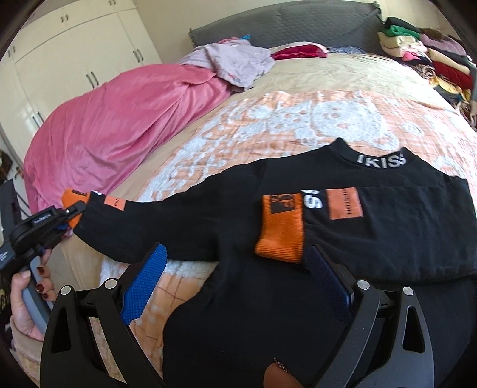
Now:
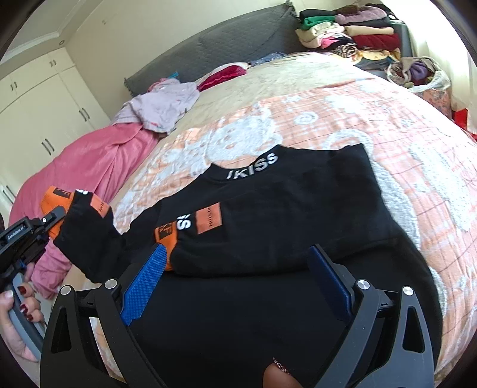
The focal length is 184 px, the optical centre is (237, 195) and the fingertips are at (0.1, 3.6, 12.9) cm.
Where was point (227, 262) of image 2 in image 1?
[377, 264]
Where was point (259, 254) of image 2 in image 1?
[407, 261]
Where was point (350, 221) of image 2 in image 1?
[463, 248]
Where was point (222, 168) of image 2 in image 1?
[350, 148]
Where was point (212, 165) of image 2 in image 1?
[339, 140]
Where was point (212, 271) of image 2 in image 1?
[363, 274]
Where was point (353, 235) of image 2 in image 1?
[465, 261]
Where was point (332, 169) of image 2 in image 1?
[449, 193]
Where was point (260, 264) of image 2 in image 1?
[409, 273]
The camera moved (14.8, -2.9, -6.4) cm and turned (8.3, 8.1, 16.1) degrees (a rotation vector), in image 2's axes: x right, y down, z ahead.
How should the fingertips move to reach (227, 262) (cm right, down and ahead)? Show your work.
Match in image 1: (377, 264)
Lens distortion: too large to triangulate
Estimated depth ≈ 20.0 cm
Right of the camera ≈ -1.1 cm
Down from the camera ≈ 7.6 cm
From the fingertips = (right, down, depth) − fingertips = (-1.1, 7.6, 20.0) − (0.1, 3.6, 12.9) = (-1.2, 4.0, 7.1) cm
Between the fingers? no
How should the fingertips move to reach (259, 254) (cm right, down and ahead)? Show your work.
Match in image 1: (407, 261)
Lens distortion: too large to triangulate
Estimated depth ≈ 19.6 cm
Right of the camera ≈ 2.5 cm
Down from the camera ≈ 6.5 cm
From the fingertips = (right, down, depth) − fingertips = (2.5, 6.5, 19.6) − (0.1, 3.6, 12.9) = (2.4, 2.9, 6.7) cm
Between the fingers? no
